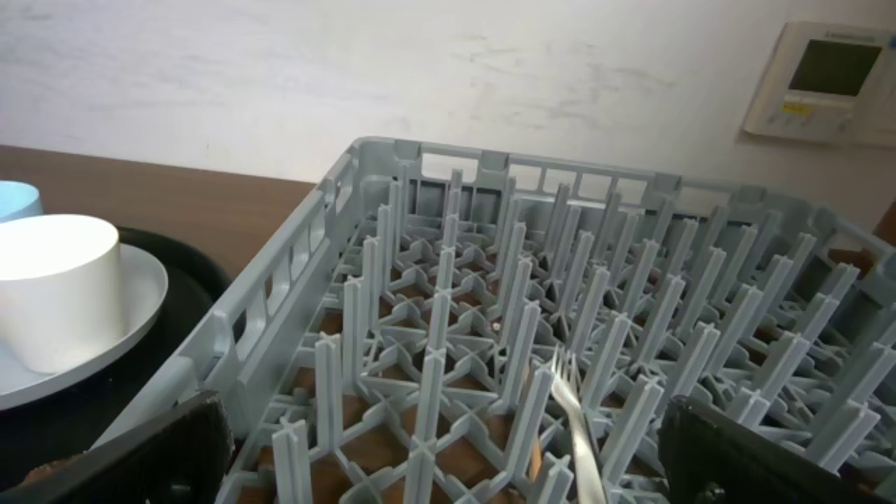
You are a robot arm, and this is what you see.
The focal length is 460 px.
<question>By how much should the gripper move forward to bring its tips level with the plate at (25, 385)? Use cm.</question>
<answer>14 cm</answer>
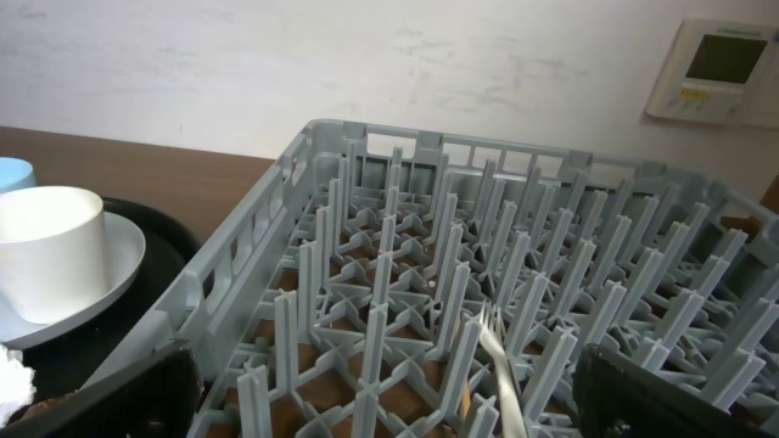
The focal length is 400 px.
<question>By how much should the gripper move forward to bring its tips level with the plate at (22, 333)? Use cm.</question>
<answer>15 cm</answer>
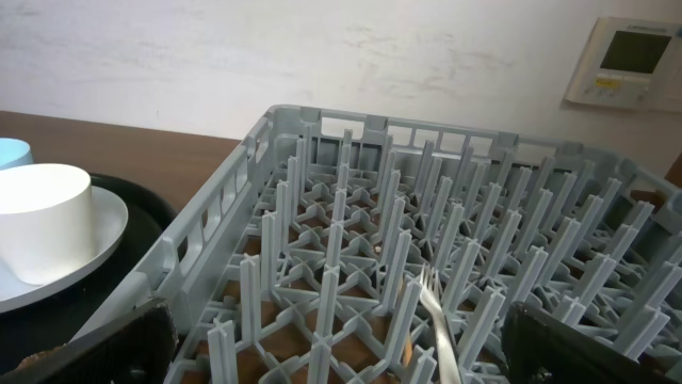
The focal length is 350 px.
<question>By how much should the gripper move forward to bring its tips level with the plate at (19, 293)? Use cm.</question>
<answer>15 cm</answer>
